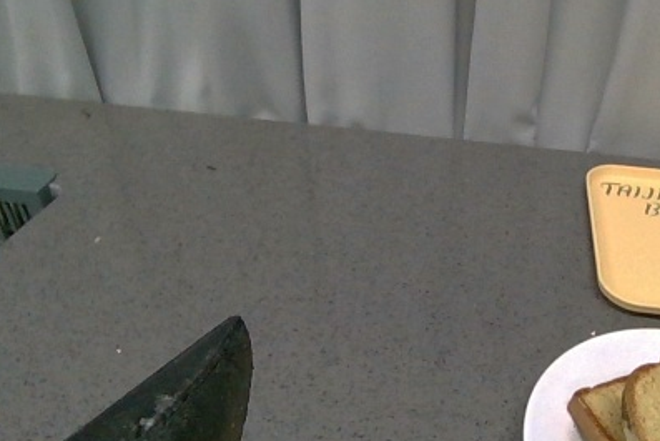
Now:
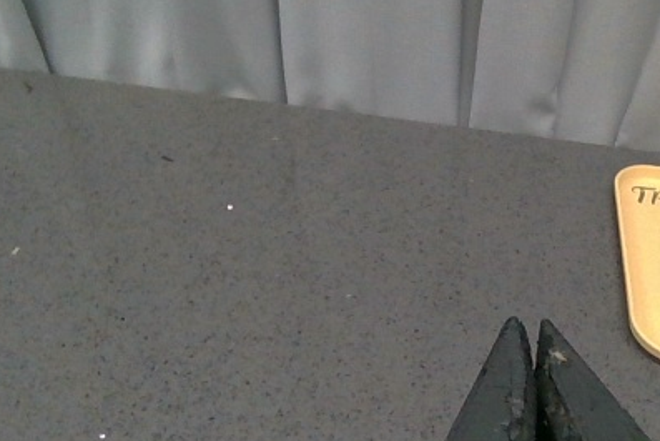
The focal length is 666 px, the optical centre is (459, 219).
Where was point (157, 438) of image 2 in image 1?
hidden
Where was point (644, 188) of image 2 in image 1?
[611, 184]
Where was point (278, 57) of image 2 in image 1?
[300, 83]
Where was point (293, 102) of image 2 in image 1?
[313, 122]
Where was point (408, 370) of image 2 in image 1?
[422, 319]
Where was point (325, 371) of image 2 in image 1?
[356, 321]
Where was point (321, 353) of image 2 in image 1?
[352, 308]
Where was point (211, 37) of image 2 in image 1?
[244, 68]
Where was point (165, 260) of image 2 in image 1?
[220, 244]
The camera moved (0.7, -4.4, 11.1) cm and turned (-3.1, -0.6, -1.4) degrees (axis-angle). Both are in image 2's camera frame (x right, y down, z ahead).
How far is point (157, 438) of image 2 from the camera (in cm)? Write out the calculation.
Match in image 1: hidden, so can't triangulate
Depth by eye ~ 35.6 cm
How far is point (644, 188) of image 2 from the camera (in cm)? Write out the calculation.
Match in image 1: (611, 184)
Lens distortion: small
Corrected for the turn = (611, 184) rotated by (3.1, 0.6, 1.4) degrees = (620, 151)
Parallax in y = 151 - 188 = -37 px
Pixels from centre = 151 - 219 = -68 px
Depth = (focal length * move down - pixels from centre * move ahead) / parallax = (666 * (-4.4) - (-68) * 11.1) / (-37) = (-2930.4 - (-754.8)) / (-37) = -2175.6 / (-37) = 58.8 cm
